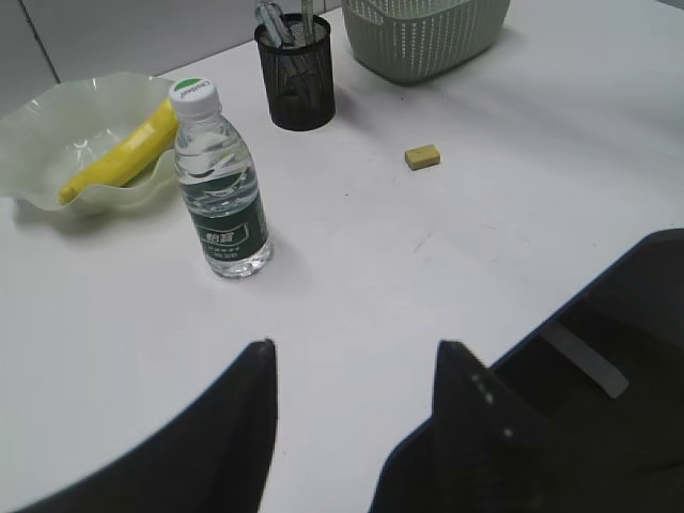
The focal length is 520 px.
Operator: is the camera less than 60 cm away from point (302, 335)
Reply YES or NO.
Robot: YES.
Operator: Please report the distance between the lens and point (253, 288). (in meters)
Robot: Approximately 0.447 m.
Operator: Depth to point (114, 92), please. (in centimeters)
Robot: Approximately 58.7 cm.
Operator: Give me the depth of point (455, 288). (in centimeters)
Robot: Approximately 43.6 cm.
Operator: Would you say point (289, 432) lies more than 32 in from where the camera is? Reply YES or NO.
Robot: NO.
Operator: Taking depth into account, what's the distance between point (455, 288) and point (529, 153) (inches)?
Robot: Approximately 7.8 in.
